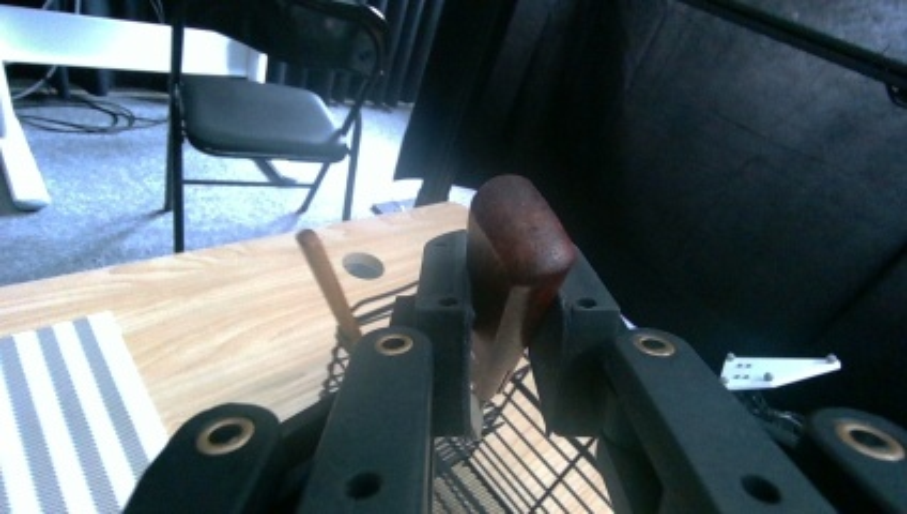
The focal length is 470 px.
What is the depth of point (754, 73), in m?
1.114
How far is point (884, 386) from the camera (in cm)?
102.1
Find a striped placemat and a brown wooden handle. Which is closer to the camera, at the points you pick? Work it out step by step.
Striped placemat: pixel (84, 435), depth ≈ 31.2 cm
Brown wooden handle: pixel (520, 251), depth ≈ 7.7 cm
Depths: 7.7 < 31.2
Closer to the camera: brown wooden handle
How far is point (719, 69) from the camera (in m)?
1.163
